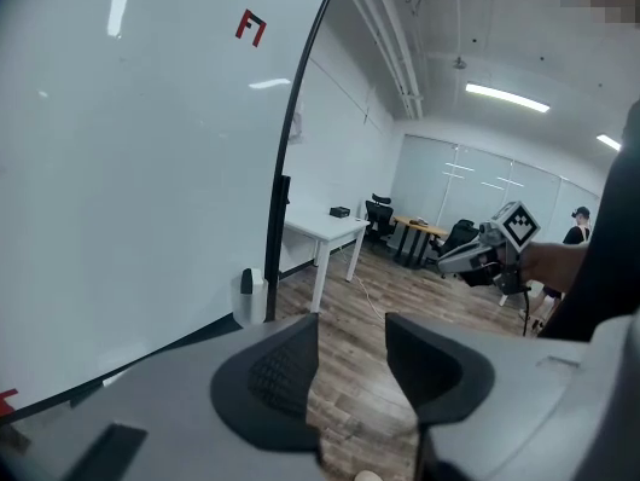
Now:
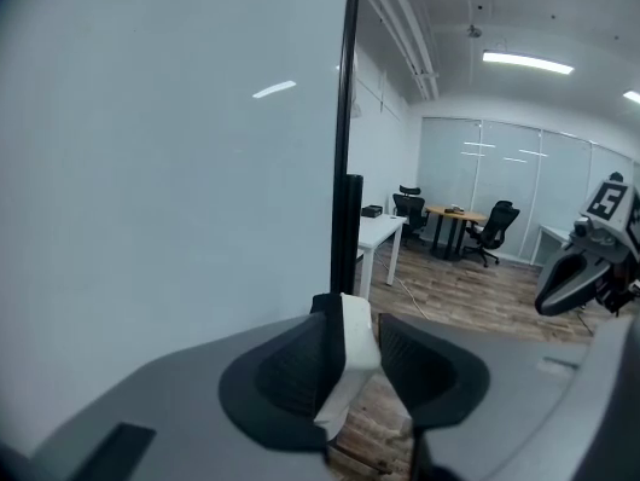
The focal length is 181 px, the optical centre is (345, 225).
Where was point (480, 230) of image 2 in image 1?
[441, 243]
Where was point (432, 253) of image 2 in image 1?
[395, 259]
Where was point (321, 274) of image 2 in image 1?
[262, 221]
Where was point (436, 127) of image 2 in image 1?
[417, 145]
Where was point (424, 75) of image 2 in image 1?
[410, 96]
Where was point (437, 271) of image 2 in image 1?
[396, 275]
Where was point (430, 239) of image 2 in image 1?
[395, 247]
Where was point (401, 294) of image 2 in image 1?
[357, 290]
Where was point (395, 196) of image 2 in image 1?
[367, 203]
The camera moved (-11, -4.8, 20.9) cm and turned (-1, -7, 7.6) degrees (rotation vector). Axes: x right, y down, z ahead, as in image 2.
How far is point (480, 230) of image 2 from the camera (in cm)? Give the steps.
Same point in image 1: (441, 243)
Lens distortion: too large to triangulate
Estimated depth ≈ 263.4 cm
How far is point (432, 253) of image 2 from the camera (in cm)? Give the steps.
Same point in image 1: (395, 259)
Lens distortion: small
With the camera's turn undone = (395, 259) rotated by (1, 7, -7.6) degrees = (424, 248)
Parallax in x = 424 - 432 = -8 px, too small to triangulate
Estimated depth ≈ 296.4 cm
